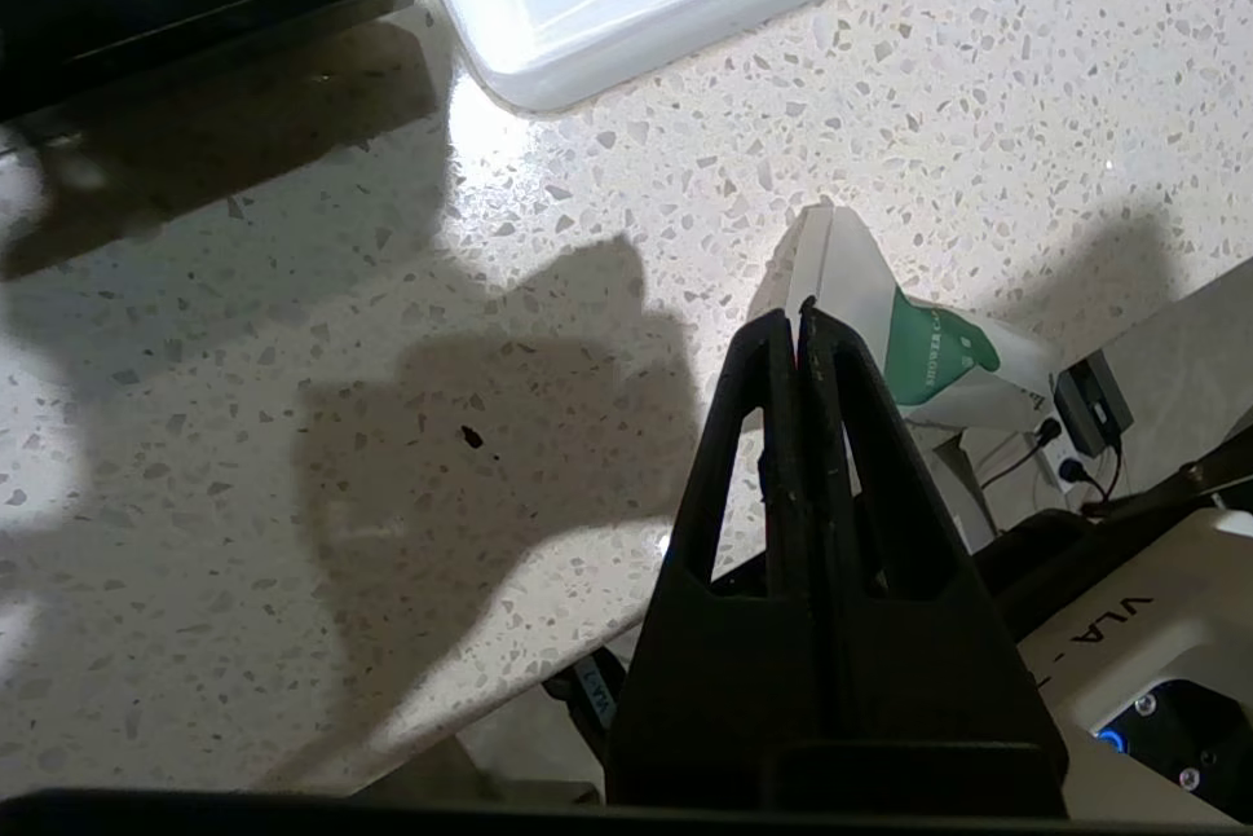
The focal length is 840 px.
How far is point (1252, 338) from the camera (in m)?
1.532
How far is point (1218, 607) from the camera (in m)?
0.301
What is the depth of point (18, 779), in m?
0.181
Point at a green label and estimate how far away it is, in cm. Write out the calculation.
Position in the image: (939, 346)
Edge pixels: (910, 301), (949, 385)
Span in the image = √((949 - 910)² + (385 - 301)²) = 93 px
True span ≈ 2.1 cm
Depth = focal length · true span / span in the image = 840 · 2.1 / 93 = 19.0 cm
